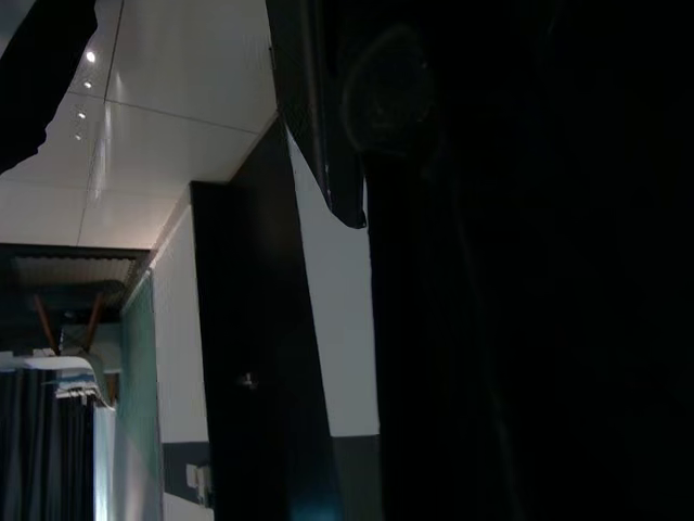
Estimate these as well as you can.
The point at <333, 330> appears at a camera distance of 87 centimeters.
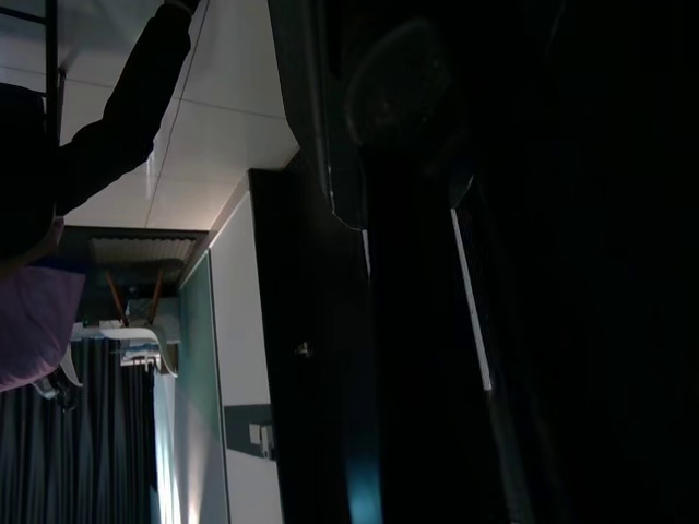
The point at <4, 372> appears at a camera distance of 83 centimeters.
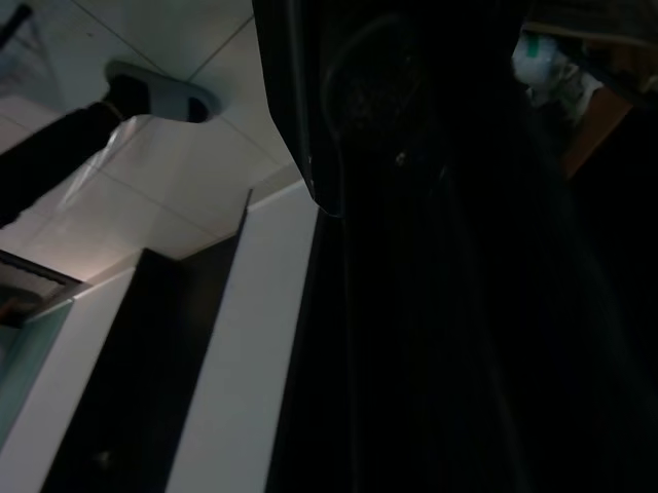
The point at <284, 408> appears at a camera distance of 75 centimeters.
